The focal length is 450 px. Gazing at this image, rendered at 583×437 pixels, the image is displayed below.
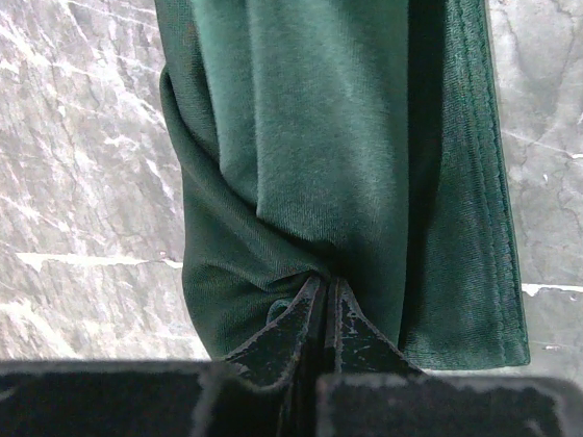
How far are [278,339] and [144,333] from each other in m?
0.150

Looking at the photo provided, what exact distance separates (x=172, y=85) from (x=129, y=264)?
90 mm

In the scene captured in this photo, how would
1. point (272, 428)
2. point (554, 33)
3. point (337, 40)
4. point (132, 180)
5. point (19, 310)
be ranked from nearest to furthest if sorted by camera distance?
1. point (272, 428)
2. point (554, 33)
3. point (337, 40)
4. point (132, 180)
5. point (19, 310)

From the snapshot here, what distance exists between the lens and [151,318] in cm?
21.7

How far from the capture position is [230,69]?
5.87 inches

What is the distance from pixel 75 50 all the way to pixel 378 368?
185mm

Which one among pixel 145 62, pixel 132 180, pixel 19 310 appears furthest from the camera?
pixel 19 310

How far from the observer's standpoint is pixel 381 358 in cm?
8.0

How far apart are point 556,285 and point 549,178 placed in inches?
1.21

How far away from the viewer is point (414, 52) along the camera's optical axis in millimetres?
121

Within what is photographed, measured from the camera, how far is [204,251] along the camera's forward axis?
16.5 cm

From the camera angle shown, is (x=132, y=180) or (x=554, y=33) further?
(x=132, y=180)

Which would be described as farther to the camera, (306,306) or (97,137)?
(97,137)

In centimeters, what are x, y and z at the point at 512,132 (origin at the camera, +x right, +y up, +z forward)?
(5.9, 2.3, 11.4)

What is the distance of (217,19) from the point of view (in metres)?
0.147

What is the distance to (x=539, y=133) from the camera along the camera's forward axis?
0.111 m

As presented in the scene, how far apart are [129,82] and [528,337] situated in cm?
17.0

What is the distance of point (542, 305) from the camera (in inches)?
4.73

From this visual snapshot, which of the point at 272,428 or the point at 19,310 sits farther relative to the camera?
the point at 19,310

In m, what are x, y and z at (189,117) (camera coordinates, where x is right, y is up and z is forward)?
(-0.035, 0.035, 0.163)

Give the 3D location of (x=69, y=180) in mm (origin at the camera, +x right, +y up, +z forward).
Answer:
(-102, 17, 223)

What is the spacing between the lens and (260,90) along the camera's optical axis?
141 millimetres

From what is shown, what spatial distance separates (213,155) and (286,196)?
0.035m
